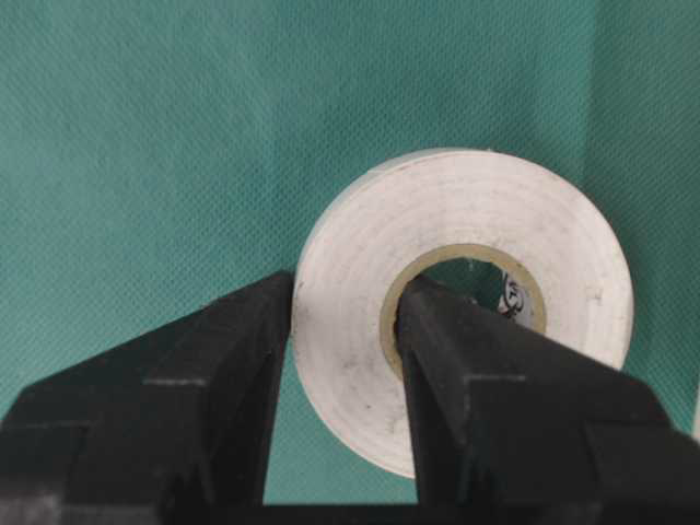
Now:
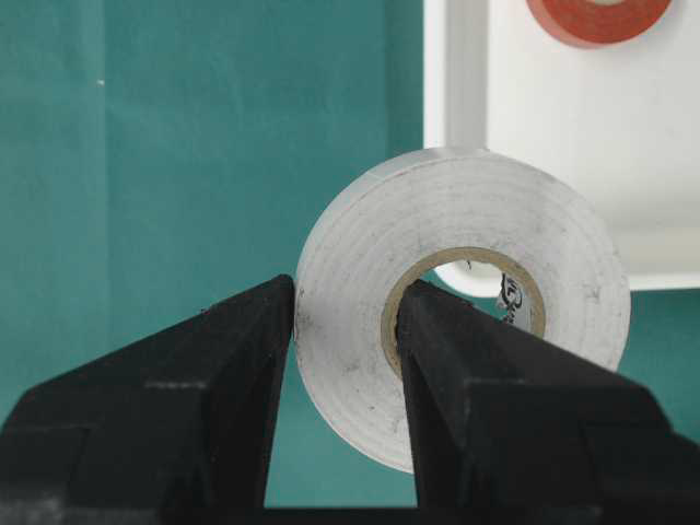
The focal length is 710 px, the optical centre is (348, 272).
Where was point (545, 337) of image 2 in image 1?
moved
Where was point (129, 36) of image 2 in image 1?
[40, 24]
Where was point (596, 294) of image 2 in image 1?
moved
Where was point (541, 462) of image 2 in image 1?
on the gripper
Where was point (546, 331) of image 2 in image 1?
moved
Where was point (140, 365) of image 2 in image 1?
on the gripper
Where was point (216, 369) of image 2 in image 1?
on the gripper
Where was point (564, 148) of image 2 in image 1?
out of view
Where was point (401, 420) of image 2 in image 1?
moved
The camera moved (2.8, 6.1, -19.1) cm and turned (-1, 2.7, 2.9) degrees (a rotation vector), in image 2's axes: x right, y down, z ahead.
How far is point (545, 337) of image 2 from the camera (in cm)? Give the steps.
Same point in image 1: it moved, so can't triangulate
Depth ≈ 15.2 cm
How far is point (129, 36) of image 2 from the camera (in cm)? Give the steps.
Same point in image 1: (40, 24)
Lens distortion: small
Corrected for the turn = (40, 24) rotated by (1, -2.7, -2.9) degrees = (-16, 22)
Disparity in x = -16 − 129 = -145 px
Pixels from centre = -16 − 348 = -364 px
Depth = (focal length × move right − pixels from centre × move ahead) / disparity = (710 × 2.8 − (-364) × (-19.1)) / (-145) = (1988 − 6952.4) / (-145) = -4964.4 / (-145) = 34.2 cm
